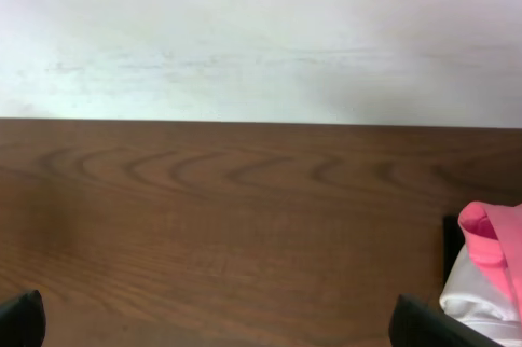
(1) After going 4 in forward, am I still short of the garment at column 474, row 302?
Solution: yes
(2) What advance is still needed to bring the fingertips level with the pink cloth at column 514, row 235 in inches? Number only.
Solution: 7.8
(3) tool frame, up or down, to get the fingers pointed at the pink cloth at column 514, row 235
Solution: down
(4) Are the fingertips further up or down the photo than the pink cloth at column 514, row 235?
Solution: down
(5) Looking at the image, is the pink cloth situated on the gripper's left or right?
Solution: right
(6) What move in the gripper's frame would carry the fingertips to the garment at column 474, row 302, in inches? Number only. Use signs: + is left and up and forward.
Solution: [-9.4, -6.2, 7.2]
